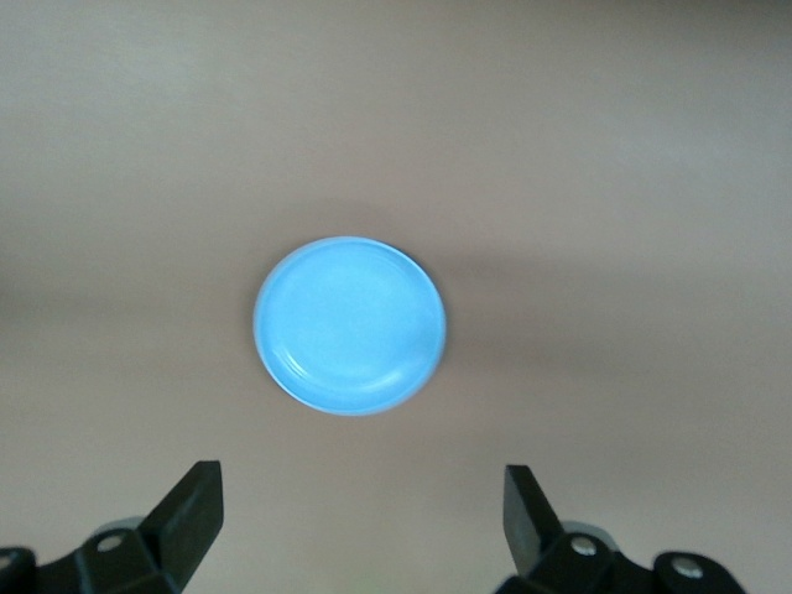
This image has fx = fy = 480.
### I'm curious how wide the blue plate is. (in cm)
approximately 20.1 centimeters

